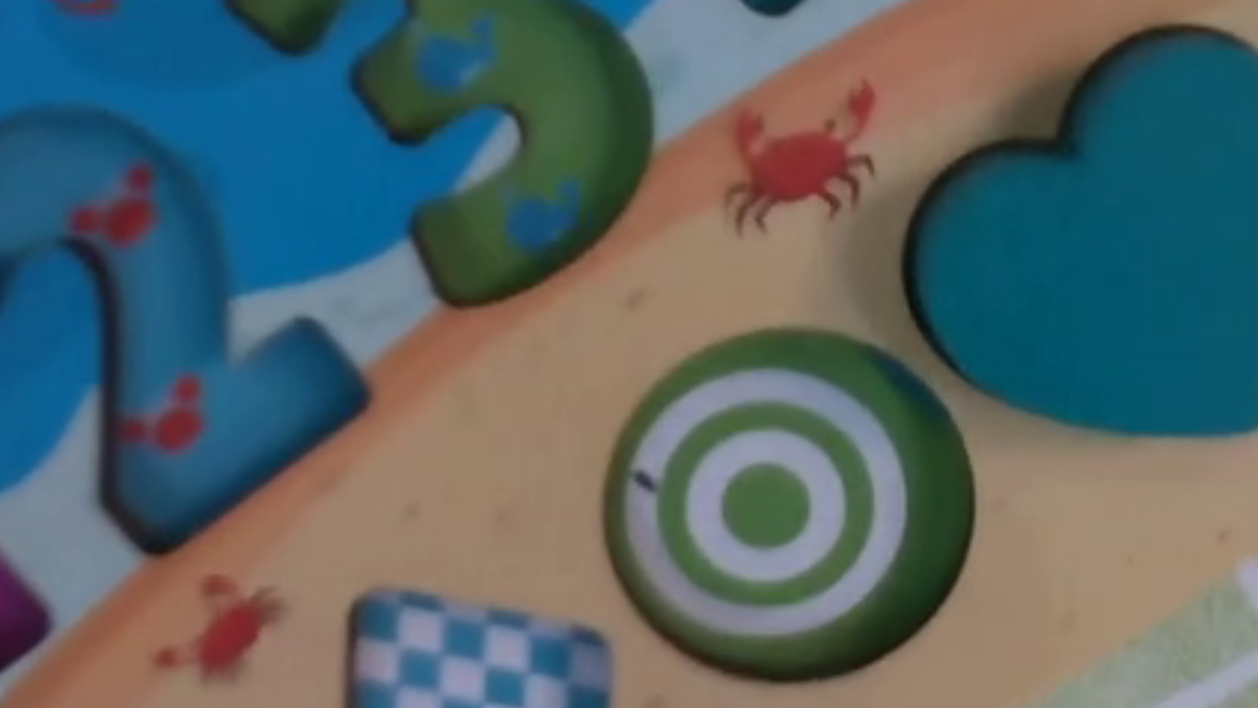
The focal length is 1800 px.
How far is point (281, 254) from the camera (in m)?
0.170
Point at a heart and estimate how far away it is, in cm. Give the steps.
Pixel: (1119, 245)
Opposite edges: (1081, 426), (1160, 30)
Apparent span = sqrt((1160 - 1081)^2 + (426 - 30)^2) = 404 px
Physical span: about 3.7 cm
Depth = focal length * physical span / apparent span = 1800 * 3.7 / 404 = 16.5 cm
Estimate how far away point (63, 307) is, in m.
0.171
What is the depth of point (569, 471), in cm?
17.5
